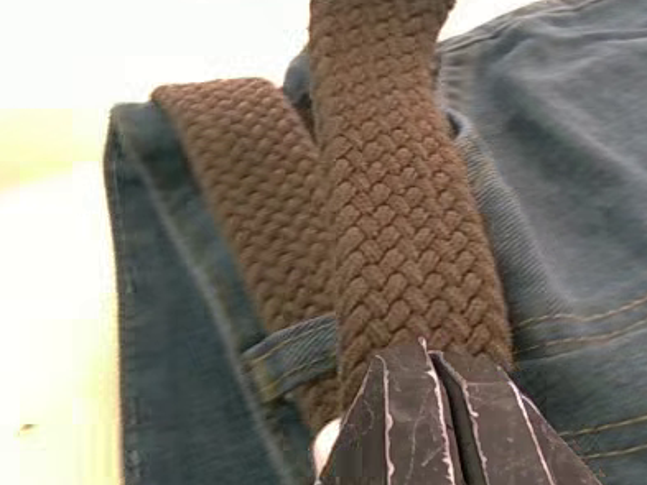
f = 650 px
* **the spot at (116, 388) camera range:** 167 millimeters
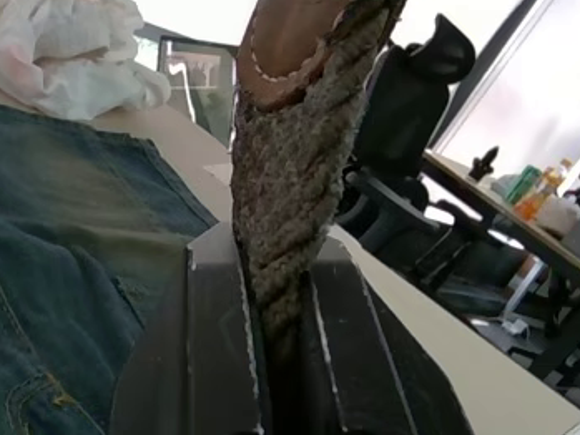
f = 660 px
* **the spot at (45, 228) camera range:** 375 millimeters
